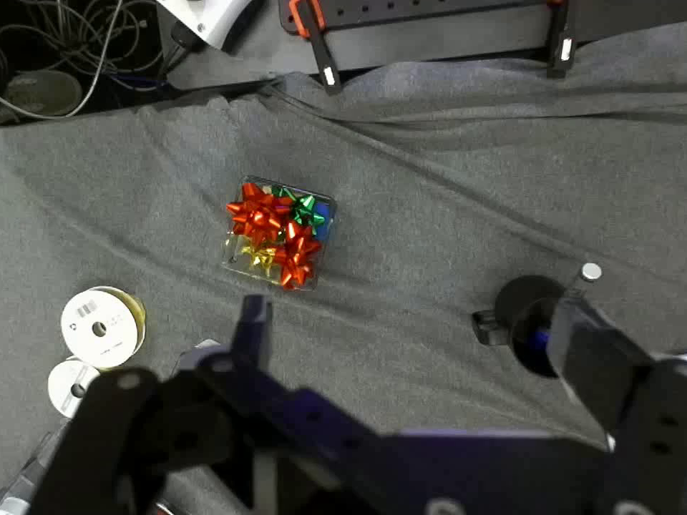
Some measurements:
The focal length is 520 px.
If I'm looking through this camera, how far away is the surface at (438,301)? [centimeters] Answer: 62.2
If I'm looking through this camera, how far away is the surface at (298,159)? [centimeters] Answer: 60.9
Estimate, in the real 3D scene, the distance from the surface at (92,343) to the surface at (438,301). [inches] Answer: 17.5
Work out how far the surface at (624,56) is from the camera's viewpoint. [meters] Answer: 0.542
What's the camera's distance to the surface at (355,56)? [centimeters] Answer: 58.4
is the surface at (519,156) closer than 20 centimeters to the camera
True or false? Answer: false
